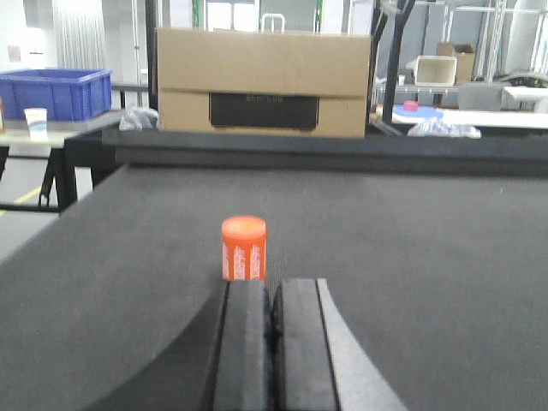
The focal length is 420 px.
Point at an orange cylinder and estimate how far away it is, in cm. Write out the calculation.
Pixel: (244, 247)
Edges: (222, 248), (265, 248)
Size in the image = 265 - 222 = 43 px
Actual size ~ 4.5 cm
Distance from the camera = focal length * actual size / size in the image = 420 * 4.5 / 43 = 44.0 cm
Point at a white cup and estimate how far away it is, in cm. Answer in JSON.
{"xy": [34, 120], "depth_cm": 127.7}
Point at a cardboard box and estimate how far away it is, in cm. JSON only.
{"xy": [264, 83], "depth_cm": 89.1}
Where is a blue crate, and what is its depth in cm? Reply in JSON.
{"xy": [56, 93], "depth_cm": 134.2}
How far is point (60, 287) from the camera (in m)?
0.460
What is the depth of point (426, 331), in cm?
39.1
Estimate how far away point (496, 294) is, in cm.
45.8
